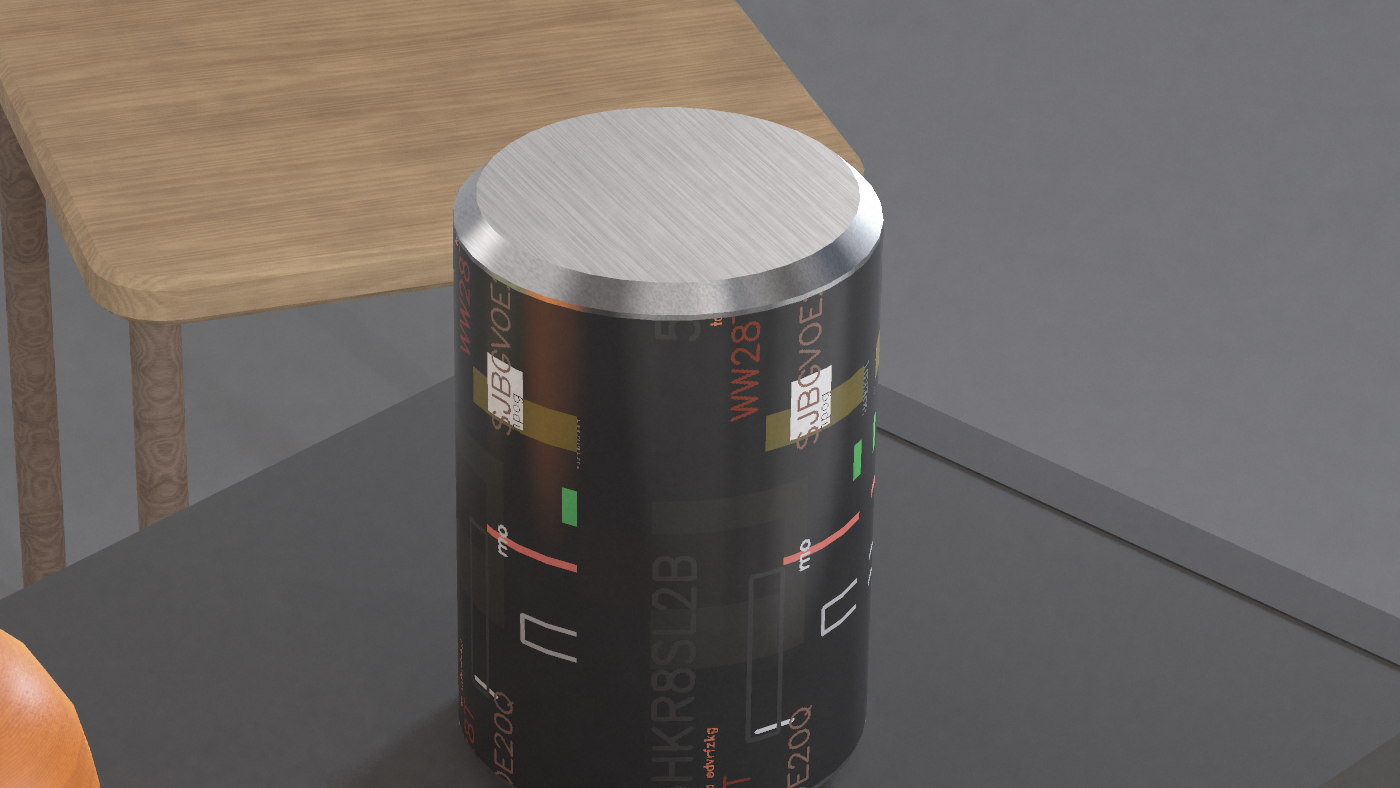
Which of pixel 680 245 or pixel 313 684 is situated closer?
pixel 680 245

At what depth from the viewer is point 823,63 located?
3.98 meters

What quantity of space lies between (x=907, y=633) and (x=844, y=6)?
10.330ft

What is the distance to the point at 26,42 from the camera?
2.93 m

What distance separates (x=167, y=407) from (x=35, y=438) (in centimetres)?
44.3

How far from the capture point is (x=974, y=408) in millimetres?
3505

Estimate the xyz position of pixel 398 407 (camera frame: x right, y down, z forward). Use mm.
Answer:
(-61, 3, 1021)

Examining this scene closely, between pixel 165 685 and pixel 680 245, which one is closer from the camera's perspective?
pixel 680 245

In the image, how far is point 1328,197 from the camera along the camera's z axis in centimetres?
379.2

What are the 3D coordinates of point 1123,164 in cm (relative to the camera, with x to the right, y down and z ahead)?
(32.2, -17.5, 383.6)

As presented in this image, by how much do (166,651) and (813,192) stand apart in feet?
0.53

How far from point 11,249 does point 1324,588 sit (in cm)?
219.0

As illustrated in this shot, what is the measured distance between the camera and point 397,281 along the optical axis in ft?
8.93

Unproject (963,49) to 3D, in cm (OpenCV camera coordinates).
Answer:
(20.9, -27.4, 400.9)

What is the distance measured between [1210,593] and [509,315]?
0.593 feet

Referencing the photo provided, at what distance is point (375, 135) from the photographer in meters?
2.83

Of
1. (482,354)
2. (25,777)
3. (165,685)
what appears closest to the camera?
(25,777)

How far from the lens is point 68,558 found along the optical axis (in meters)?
3.31

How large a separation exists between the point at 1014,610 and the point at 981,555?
0.068 ft

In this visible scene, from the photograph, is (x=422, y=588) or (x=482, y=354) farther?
(x=422, y=588)

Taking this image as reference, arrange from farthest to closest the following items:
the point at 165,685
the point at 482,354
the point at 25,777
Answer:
the point at 165,685 > the point at 482,354 > the point at 25,777

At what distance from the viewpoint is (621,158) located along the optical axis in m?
0.88

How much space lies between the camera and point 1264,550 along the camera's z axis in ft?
10.97
